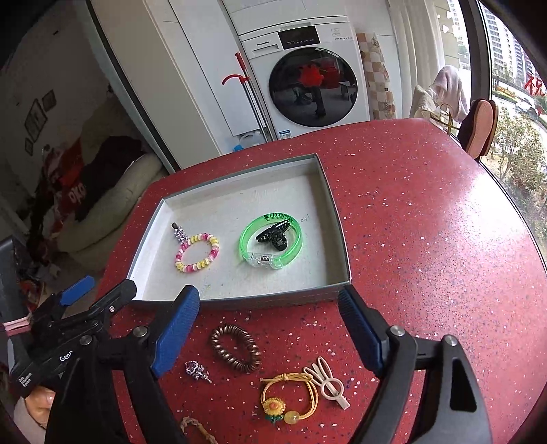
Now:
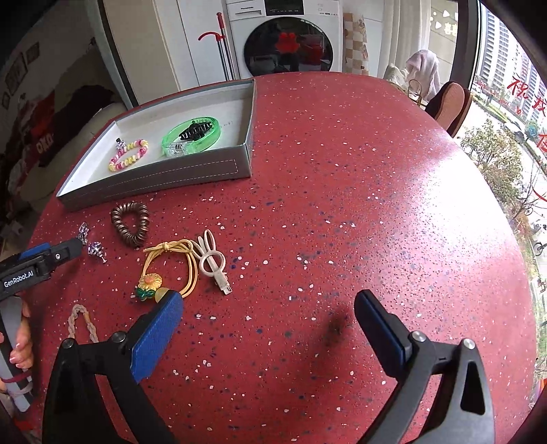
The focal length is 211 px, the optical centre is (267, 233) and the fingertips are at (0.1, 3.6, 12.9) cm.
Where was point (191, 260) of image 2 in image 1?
[311, 386]
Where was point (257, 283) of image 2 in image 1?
[368, 396]
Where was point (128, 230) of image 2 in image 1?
[235, 358]
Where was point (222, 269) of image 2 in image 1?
[342, 393]
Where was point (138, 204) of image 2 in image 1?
[237, 328]
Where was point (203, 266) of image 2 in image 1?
[324, 391]
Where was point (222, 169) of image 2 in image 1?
[324, 297]
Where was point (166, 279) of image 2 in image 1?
[287, 401]
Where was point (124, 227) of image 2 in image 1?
[230, 356]
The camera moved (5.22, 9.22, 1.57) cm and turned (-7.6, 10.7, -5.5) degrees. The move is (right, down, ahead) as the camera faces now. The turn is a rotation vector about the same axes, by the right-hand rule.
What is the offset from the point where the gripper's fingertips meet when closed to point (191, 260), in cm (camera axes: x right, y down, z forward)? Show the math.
Same point in image 1: (311, 386)
Lens distortion: too large to triangulate
Estimated depth ≈ 14.7 cm
Right of the camera ≈ -5.6 cm
Down from the camera ≈ 2.0 cm
From the fingertips = (right, down, depth) - fingertips = (-5.6, 2.0, 14.7) - (0.1, 3.6, 12.9) = (-5.7, -1.6, 1.8) cm
Between the fingers? no
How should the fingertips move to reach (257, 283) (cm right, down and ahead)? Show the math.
Same point in image 1: (368, 396)
Lens distortion: too large to triangulate
Estimated depth ≈ 13.5 cm
Right of the camera = (x - centre x) * depth / focal length = (257 - 267) * 13.5 / 211 = -0.6 cm
Down from the camera = (y - centre y) * depth / focal length = (283 - 233) * 13.5 / 211 = 3.2 cm
From the fingertips = (right, down, depth) - fingertips = (-0.6, 3.2, 13.5) - (0.1, 3.6, 12.9) = (-0.7, -0.4, 0.6) cm
Between the fingers? maybe
